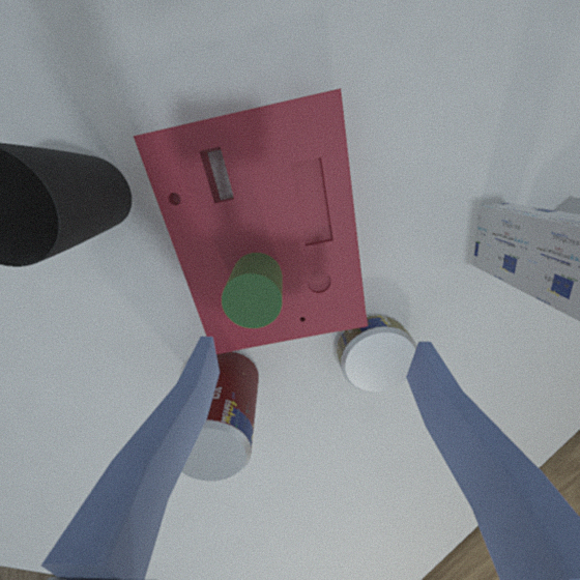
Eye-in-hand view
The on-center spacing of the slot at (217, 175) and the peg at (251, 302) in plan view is 9.3 cm.
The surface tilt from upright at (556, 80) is 90°.
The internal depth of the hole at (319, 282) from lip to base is 0.5 cm.
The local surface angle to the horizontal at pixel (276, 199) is 0°.
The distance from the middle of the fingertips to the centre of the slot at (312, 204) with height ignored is 4.7 cm.
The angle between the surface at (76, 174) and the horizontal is 88°.
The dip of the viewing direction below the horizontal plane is 67°.
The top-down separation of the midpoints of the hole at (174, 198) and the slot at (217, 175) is 4.2 cm.
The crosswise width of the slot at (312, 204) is 2.6 cm.
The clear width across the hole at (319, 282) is 2.3 cm.
